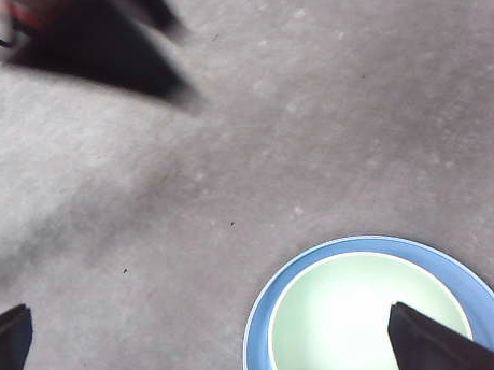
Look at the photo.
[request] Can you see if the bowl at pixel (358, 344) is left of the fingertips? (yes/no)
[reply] No
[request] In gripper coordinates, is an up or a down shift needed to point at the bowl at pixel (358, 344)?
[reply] Down
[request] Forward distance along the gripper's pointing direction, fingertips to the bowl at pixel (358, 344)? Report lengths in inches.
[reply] Roughly 9 inches
